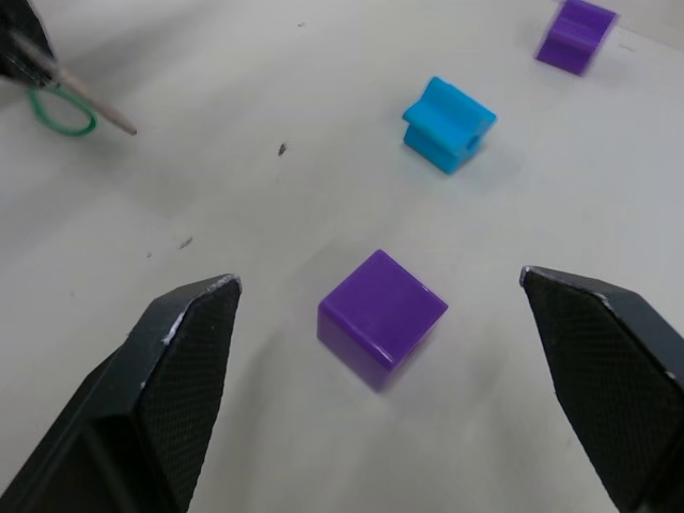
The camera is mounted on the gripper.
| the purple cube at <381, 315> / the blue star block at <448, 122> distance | 10 centimetres |
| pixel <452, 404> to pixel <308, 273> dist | 6 centimetres |
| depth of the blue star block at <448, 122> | 17 centimetres |
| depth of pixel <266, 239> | 16 centimetres |
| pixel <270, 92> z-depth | 20 centimetres |
